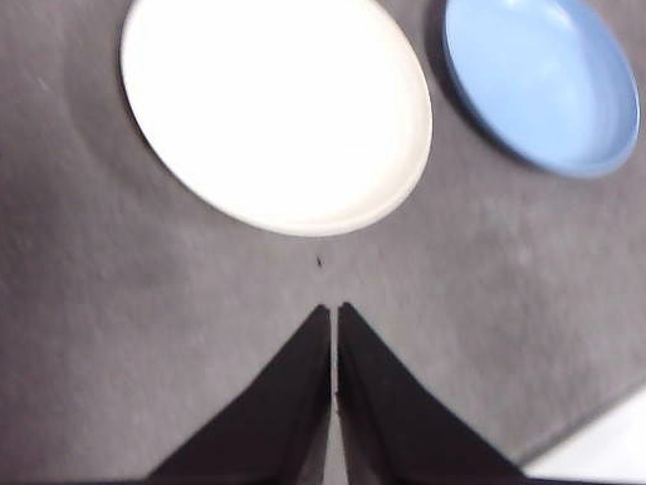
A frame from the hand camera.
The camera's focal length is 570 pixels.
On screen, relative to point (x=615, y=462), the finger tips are higher.
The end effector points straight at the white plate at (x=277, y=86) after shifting 3.9 cm left and 0.0 cm up.
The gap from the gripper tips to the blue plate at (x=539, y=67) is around 43.3 cm.
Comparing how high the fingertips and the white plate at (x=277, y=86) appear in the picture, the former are lower.
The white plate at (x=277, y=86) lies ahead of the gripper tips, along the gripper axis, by 27.0 cm.
